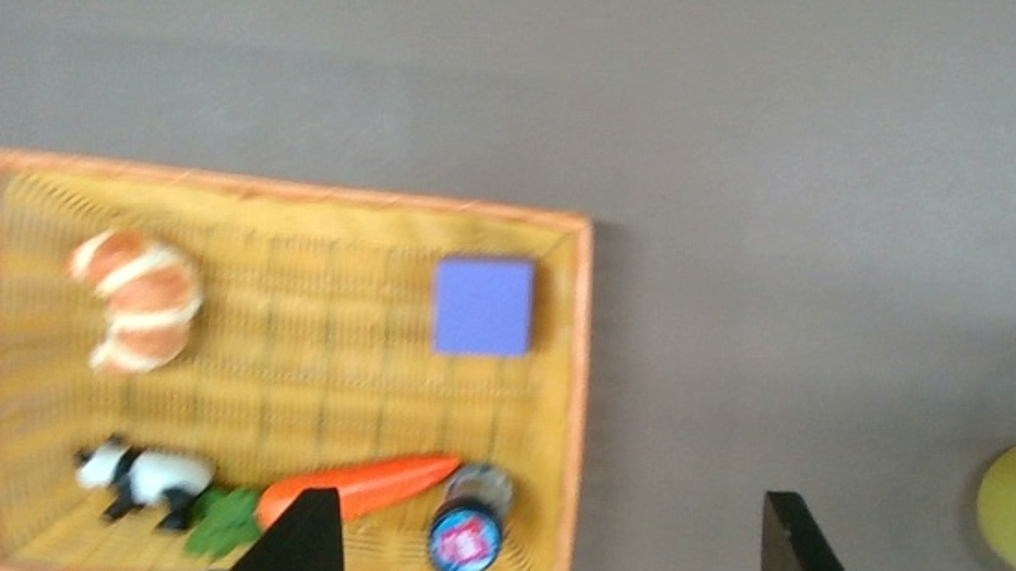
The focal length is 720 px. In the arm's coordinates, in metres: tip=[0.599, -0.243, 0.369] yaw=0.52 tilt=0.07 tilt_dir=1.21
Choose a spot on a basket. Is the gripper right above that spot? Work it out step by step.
Basket: pixel (309, 366)
Where the gripper would land: (558, 332)
Offset right in the image ~ -0.185 m
Offset up in the image ~ -0.028 m
Image right, in the arm's axes = (cos(yaw), sin(yaw)) = (cos(0.52), sin(0.52)) = (0.868, 0.497)
Image up, in the arm's axes = (-sin(yaw), cos(yaw)) = (-0.497, 0.868)
Move = offset right * image right + offset up * image up = -0.185 * (0.868, 0.497) + (-0.028) * (-0.497, 0.868) = (-0.147, -0.116) m
Target = tip + move = (0.599, -0.243) + (-0.147, -0.116) = (0.452, -0.359) m
Length of the move = sqrt((-0.147)**2 + (-0.116)**2) = 0.187 m
Lined up (within 0.02 m)? 0.187 >= 0.02, so no
